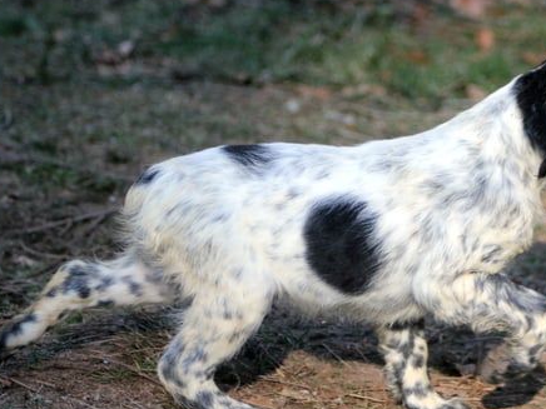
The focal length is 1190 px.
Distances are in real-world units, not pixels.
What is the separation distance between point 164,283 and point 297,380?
76 centimetres

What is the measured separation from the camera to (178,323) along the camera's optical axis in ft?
16.0

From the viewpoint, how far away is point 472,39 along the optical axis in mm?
10249

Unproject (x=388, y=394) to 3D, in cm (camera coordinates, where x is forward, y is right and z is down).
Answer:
(503, 49, 81)

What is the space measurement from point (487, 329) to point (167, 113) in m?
3.92

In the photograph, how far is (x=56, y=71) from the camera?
8.79 m

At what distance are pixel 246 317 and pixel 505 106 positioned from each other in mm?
1325

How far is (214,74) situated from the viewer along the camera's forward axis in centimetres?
908

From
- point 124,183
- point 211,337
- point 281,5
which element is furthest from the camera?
point 281,5

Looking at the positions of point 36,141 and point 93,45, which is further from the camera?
point 93,45

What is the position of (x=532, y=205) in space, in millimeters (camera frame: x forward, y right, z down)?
(4680, 1031, 5)

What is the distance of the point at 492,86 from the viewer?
30.0 ft

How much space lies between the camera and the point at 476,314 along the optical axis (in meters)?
4.56

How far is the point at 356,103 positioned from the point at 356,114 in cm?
32

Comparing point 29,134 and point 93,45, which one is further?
point 93,45

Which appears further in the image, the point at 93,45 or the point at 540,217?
the point at 93,45

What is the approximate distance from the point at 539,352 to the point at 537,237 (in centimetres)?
219

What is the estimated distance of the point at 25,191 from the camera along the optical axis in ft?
22.0

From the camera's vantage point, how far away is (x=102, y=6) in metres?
10.3

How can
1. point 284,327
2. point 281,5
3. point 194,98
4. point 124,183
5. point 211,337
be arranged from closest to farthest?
point 211,337 → point 284,327 → point 124,183 → point 194,98 → point 281,5

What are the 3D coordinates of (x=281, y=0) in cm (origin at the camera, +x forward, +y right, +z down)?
(1086, 8, -186)

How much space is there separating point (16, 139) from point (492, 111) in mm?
3621

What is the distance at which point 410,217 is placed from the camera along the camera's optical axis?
15.0 ft
